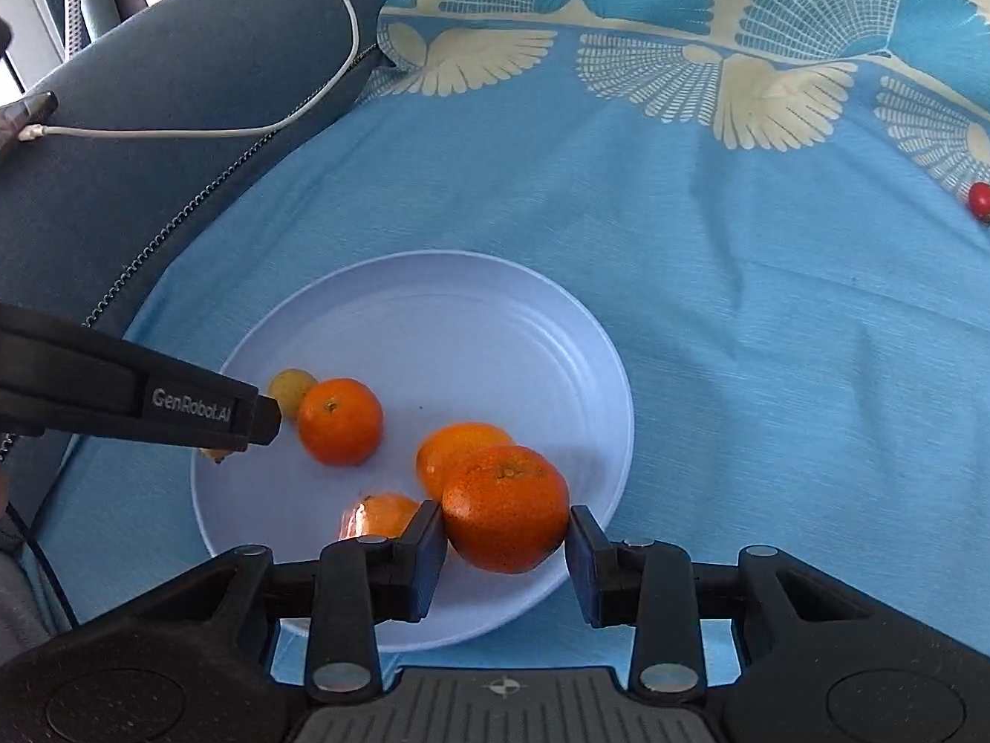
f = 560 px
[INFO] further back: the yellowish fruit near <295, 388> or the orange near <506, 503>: yellowish fruit
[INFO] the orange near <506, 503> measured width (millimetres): 30
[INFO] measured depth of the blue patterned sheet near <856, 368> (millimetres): 247
